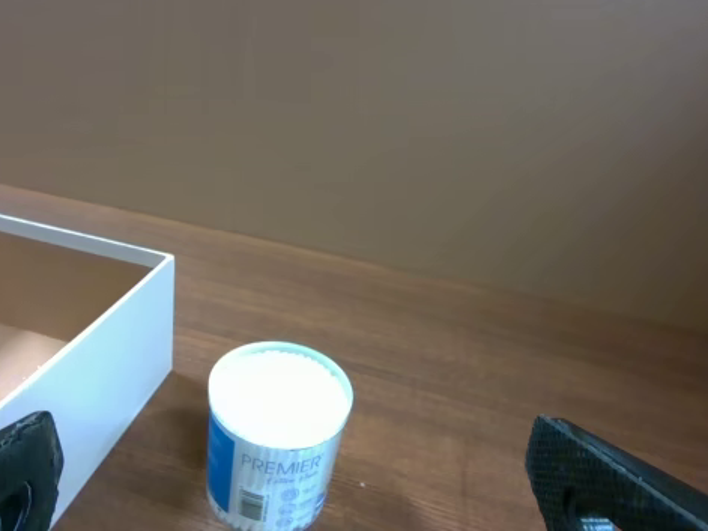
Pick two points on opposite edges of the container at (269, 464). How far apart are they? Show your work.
Physical size ≈ 6.8 cm
Opposite edges: (209, 434), (339, 437)
Size in pixels = √((339 − 209)² + (437 − 434)²) = 130 px
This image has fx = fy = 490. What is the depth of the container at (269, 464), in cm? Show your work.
Distance = focal length × physical size ÷ size in pixels = 490 × 6.8 ÷ 130 = 25.6 cm
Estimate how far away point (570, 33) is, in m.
0.49
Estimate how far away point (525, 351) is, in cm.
48.7
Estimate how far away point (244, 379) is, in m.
0.27
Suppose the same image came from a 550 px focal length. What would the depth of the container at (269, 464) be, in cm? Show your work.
Distance = focal length × physical size ÷ size in pixels = 550 × 6.8 ÷ 130 = 28.8 cm
